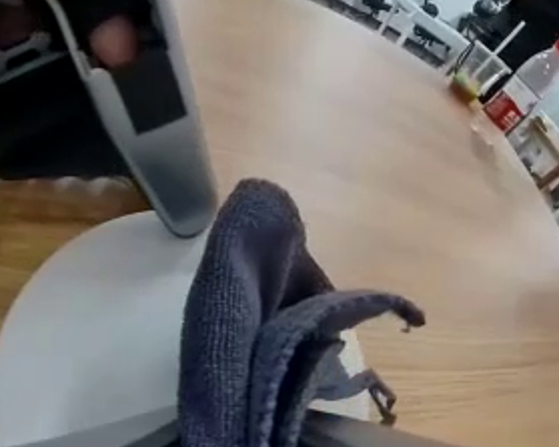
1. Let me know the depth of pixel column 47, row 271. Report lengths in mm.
Maybe 97 mm.
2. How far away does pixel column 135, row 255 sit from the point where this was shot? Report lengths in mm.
Roughly 119 mm.
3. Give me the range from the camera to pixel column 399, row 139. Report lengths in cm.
31.9 cm.
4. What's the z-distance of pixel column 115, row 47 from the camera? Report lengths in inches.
Looks like 3.0 in.
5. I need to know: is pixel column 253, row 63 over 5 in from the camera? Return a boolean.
True
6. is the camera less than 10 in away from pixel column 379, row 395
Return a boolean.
True
